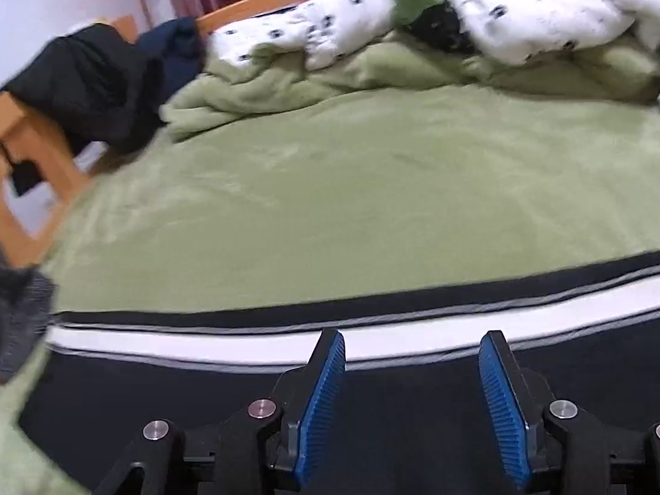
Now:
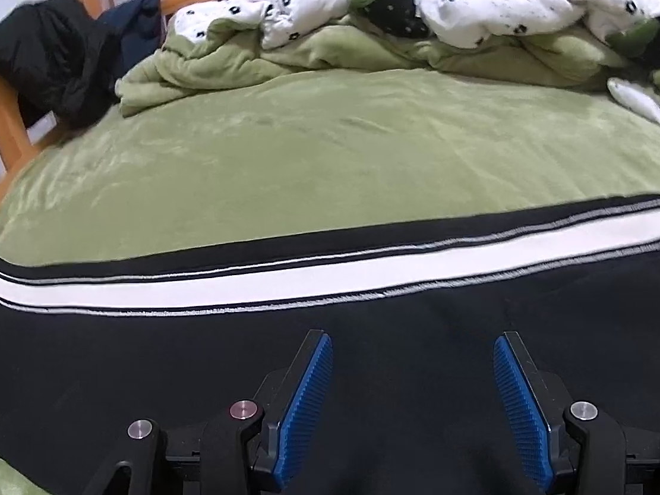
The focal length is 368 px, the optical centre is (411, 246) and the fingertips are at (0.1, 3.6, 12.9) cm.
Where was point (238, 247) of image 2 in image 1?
[301, 306]
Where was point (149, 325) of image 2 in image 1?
[223, 379]
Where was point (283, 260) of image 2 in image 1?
[342, 320]
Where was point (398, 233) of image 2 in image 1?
[452, 295]
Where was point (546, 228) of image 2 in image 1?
[596, 288]
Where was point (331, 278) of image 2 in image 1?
[389, 341]
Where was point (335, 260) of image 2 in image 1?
[391, 322]
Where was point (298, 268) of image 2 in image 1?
[358, 331]
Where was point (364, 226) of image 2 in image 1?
[419, 288]
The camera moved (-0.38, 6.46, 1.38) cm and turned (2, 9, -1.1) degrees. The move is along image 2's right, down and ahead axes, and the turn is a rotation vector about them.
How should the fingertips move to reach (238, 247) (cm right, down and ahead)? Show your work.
In image 1: (301, 306)
Lens distortion: large, but it mostly cancels out here
Without the rotation = (301, 306) rotated by (-2, -9, 1.1) degrees = (232, 321)
Shift in y = 321 − 247 = 74 px
Pixels from centre = 321 − 246 = 75 px
Depth = (focal length × move down − pixels from centre × move ahead) ÷ shift = (368 × 6.46 − 75 × 1.38) ÷ 74 = (2377.28 − 103.5) ÷ 74 = 2273.78 ÷ 74 = 30.7 cm
Right of the camera ≈ -15.7 cm
Down from the camera ≈ 0.1 cm
Offset = (right, down, depth) − fingertips = (-15.7, 0.1, 30.7) − (0.1, 3.6, 12.9) = (-15.8, -3.5, 17.8) cm
Between the fingers? no
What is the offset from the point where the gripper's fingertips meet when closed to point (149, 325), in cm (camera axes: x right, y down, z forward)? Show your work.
In image 1: (223, 379)
Lens distortion: too large to triangulate
Depth ≈ 23.6 cm
Right of the camera ≈ -21.2 cm
Down from the camera ≈ 6.3 cm
Offset = (right, down, depth) − fingertips = (-21.2, 6.3, 23.6) − (0.1, 3.6, 12.9) = (-21.3, 2.7, 10.7) cm
Between the fingers? no
